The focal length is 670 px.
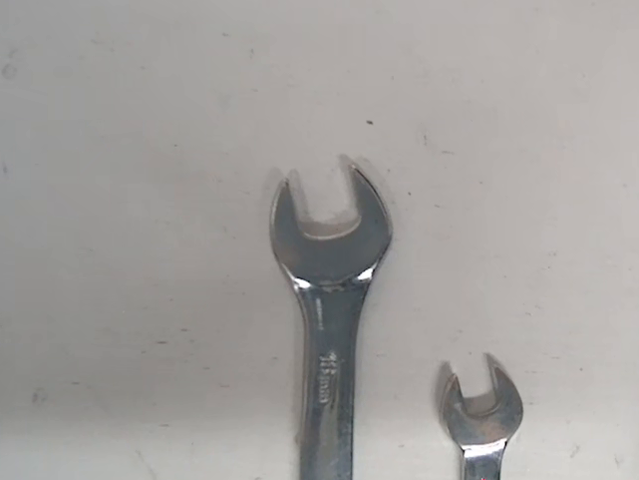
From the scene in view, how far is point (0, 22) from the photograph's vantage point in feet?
0.705

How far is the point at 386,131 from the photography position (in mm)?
202

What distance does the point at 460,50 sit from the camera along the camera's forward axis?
0.676 ft

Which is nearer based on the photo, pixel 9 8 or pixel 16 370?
pixel 16 370

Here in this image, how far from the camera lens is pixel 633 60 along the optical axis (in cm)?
20.2

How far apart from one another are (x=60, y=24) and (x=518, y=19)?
0.130m

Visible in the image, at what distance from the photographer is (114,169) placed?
20.5 centimetres

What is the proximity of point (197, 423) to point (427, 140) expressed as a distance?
0.323 ft

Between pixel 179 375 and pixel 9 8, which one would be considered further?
pixel 9 8

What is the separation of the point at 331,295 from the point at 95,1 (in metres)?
0.100

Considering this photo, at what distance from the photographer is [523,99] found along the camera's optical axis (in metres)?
0.202

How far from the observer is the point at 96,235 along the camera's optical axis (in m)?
0.201

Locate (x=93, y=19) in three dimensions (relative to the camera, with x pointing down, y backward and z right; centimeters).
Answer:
(-5.5, -21.4, -5.8)

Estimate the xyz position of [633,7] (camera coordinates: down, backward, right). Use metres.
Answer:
(-0.070, -0.206, 0.101)

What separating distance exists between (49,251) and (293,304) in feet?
0.210

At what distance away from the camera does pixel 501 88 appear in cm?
20.3

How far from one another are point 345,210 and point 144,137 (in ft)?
0.187

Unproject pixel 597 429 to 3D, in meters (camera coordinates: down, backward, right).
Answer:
(0.052, -0.180, 0.082)

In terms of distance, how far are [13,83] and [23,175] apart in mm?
24

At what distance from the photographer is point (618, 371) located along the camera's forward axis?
0.601ft
